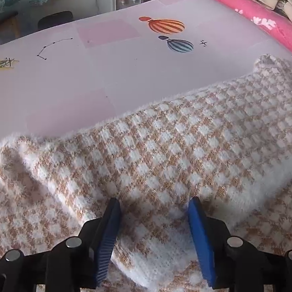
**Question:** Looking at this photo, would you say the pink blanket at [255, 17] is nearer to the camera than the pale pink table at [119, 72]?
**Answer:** no

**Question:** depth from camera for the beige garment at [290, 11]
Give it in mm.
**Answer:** 337

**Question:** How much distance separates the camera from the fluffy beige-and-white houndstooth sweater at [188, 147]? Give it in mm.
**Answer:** 134

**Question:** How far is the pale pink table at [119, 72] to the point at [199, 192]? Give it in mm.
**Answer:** 187

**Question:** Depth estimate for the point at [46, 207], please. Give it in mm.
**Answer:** 125

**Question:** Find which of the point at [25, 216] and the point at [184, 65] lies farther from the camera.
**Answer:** point at [184, 65]

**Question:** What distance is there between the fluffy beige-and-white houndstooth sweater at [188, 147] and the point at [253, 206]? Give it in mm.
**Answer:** 58

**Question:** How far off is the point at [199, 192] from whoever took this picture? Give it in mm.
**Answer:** 119

